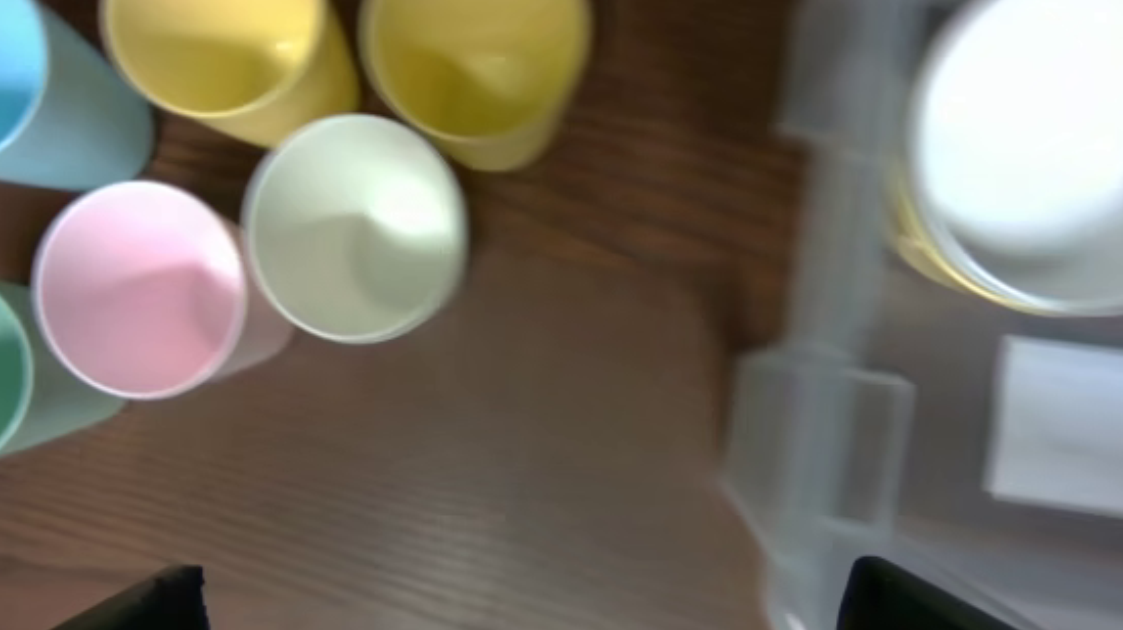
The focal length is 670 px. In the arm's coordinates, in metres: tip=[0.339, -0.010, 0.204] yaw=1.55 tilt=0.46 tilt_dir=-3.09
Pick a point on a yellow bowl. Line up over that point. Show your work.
Yellow bowl: pixel (234, 56)
Spot straight below the gripper: (523, 437)
Error right in the image ≈ -0.121 m
Error up in the image ≈ 0.161 m
Image right, in the arm's axes = (cos(yaw), sin(yaw)) = (cos(1.55), sin(1.55)) = (0.021, 1.000)
Image up, in the arm's axes = (-sin(yaw), cos(yaw)) = (-1.000, 0.021)
Move = error right * image right + error up * image up = -0.121 * (0.021, 1.000) + 0.161 * (-1.000, 0.021) = (-0.164, -0.118) m
Goal = tip + move = (0.339, -0.010) + (-0.164, -0.118) = (0.175, -0.128) m
Length of the move = sqrt((-0.164)^2 + (-0.118)^2) = 0.202 m
Lined up already (within 0.02 m)? 0.202 >= 0.02, so no
